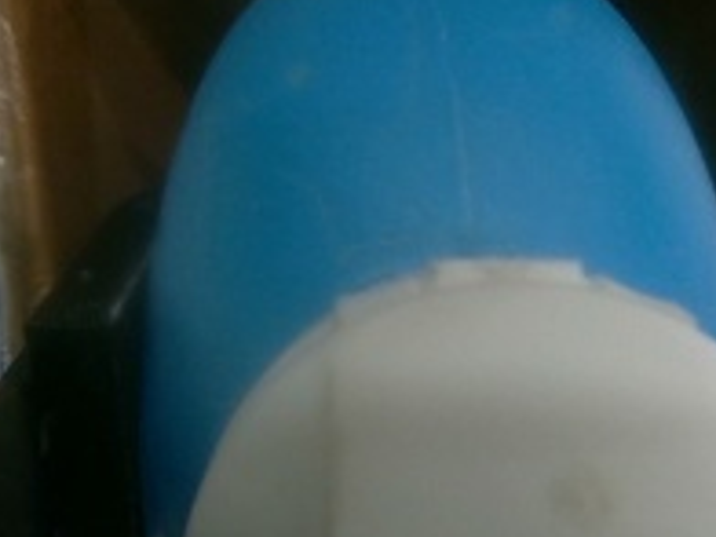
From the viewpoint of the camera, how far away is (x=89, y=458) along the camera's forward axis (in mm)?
77

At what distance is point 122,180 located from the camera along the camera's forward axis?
11.4 centimetres

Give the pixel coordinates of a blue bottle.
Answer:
[440,177]

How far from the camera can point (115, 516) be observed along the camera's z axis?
0.080 meters

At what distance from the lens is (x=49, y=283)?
0.087m

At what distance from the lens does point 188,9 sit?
16.3 cm

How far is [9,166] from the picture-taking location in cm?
9.4
